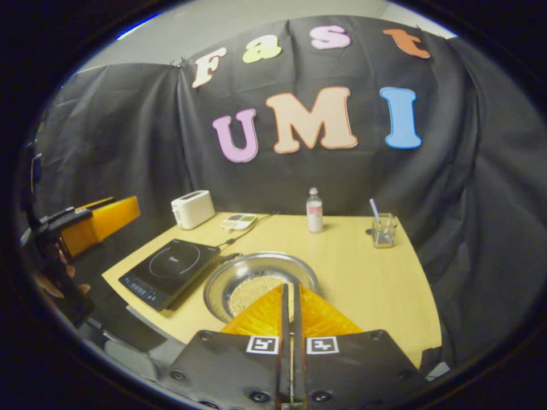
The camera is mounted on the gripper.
Need depth of the point at column 238, row 80 from the camera. Answer in metres. Answer in JSON.

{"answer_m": 0.737}

What distance separates the point at column 200, row 325 from the point at column 399, row 149 in metres? Answer in JSON.

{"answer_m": 0.957}

In terms of distance to the camera, which is greater: the point at column 200, row 325 or the point at column 372, row 257? Answer in JSON.

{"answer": "point at column 372, row 257"}

I want to know how far the point at column 399, row 149 is from the camera. Answer in metres. Answer in JSON.

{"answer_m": 0.598}

If you measured straight from the point at column 238, row 80 to the point at column 347, row 198 with a ruler, what would you get in metres? Answer in JSON.

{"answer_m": 0.886}

